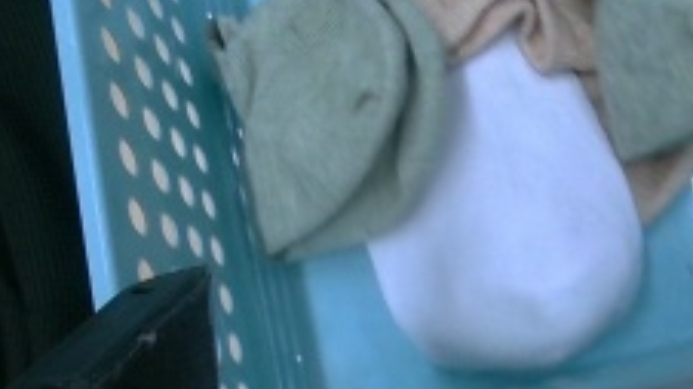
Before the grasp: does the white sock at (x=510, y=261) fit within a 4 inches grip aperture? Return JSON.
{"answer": true}
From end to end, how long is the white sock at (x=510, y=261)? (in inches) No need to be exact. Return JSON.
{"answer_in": 4}
